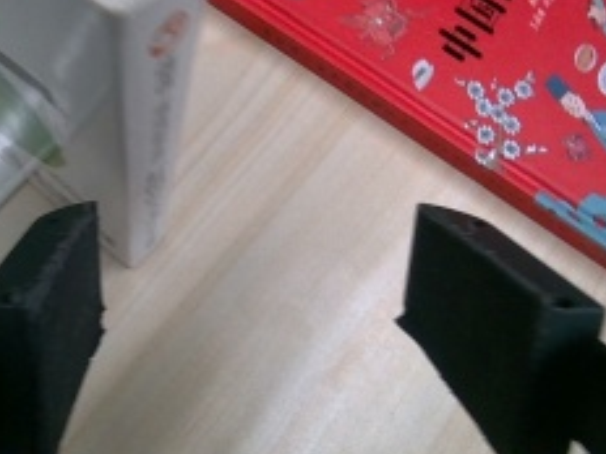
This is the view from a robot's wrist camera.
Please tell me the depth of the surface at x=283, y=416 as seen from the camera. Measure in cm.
17.4 cm.
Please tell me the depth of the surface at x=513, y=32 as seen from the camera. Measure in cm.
22.9 cm.
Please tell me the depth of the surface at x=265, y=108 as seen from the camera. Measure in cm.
20.2 cm.
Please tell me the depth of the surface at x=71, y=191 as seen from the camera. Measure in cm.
15.1 cm.
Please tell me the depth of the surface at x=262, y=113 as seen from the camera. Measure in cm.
20.1 cm.
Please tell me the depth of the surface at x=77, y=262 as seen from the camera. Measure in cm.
8.1 cm.
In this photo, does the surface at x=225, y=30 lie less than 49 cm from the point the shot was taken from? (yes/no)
Yes.
